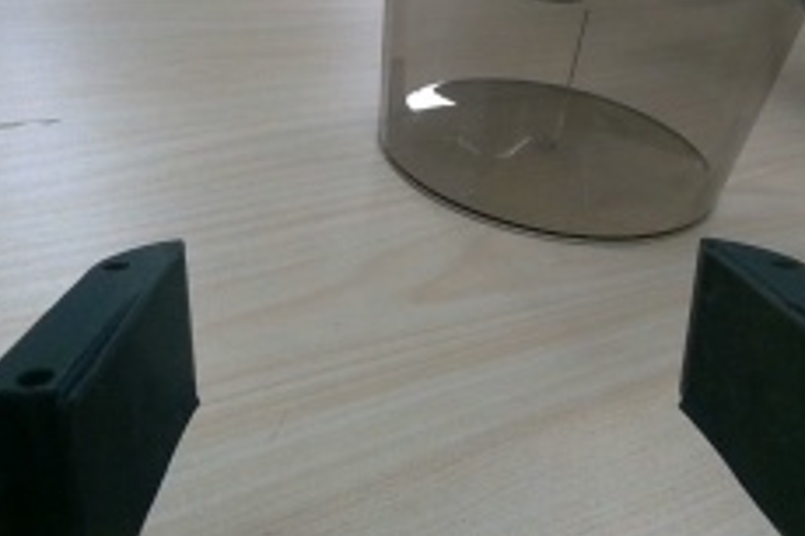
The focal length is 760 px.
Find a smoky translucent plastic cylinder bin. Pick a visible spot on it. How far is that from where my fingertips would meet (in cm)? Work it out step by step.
Where the fingertips would meet: at (448, 289), depth ≈ 11.4 cm
Smoky translucent plastic cylinder bin: at (582, 54), depth ≈ 23.2 cm
Ahead = object depth - fingertip depth = 23.2 - 11.4 = 11.8 cm
Right of the fingertips ≈ 5.1 cm
Down from the fingertips ≈ -6.4 cm
Total distance = √(ahead² + right² + down²) = √(11.8² + 5.1² + (-6.4)²) = 14.4 cm
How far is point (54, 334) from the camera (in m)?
0.08
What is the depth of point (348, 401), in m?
0.20
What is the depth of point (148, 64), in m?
0.36
